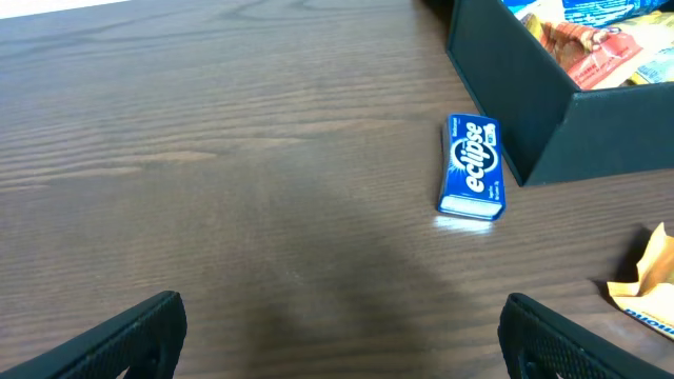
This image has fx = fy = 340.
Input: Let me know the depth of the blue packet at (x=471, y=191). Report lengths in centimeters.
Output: approximately 21.3 centimetres
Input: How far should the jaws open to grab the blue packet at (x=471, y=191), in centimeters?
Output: approximately 3.7 centimetres
